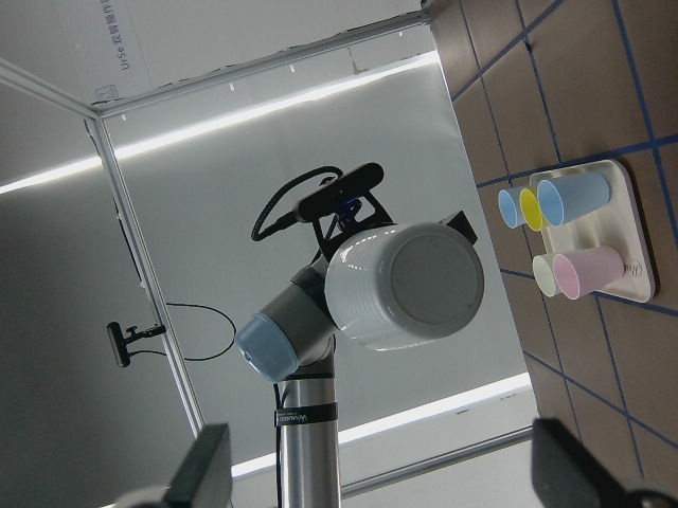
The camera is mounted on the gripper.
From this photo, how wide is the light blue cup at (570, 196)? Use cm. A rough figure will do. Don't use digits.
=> seven centimetres
